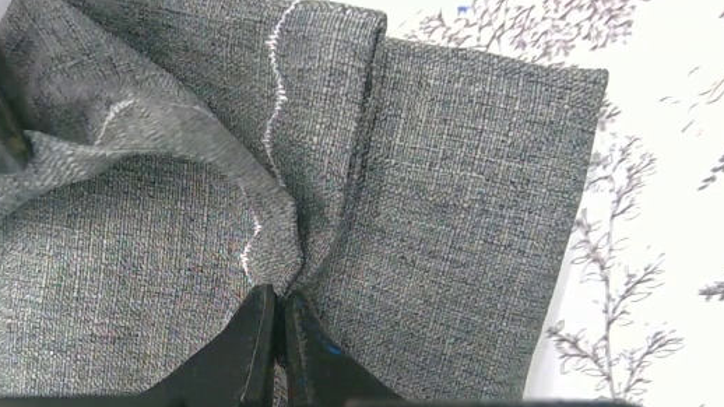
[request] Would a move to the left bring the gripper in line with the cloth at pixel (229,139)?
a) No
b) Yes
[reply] b)
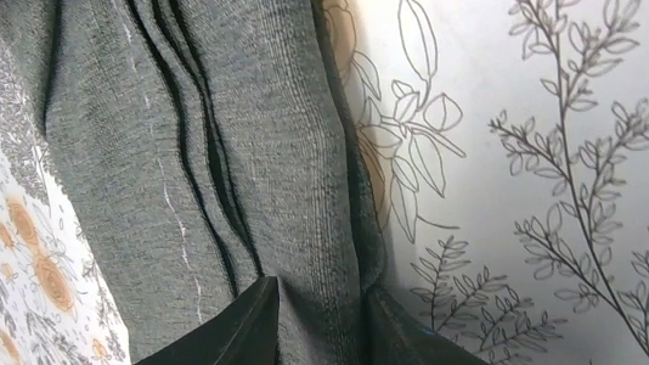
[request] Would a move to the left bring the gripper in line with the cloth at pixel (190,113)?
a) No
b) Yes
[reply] b)
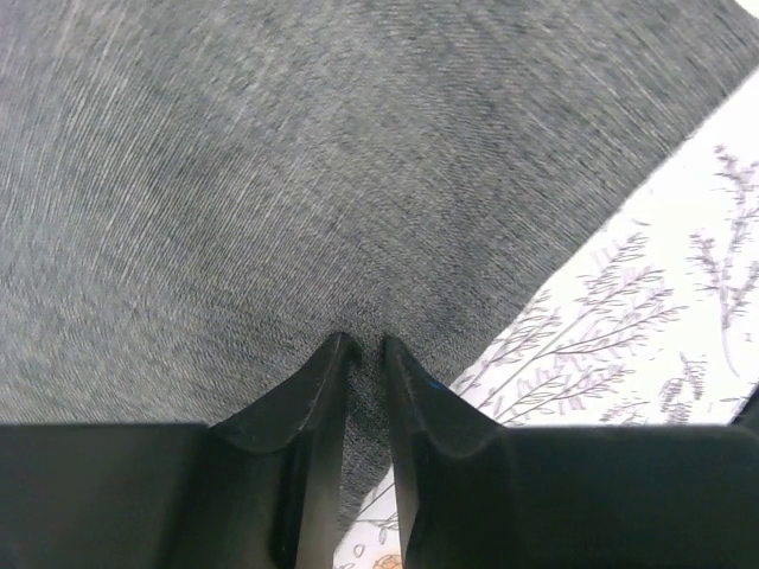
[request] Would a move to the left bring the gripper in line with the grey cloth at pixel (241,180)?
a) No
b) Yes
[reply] b)
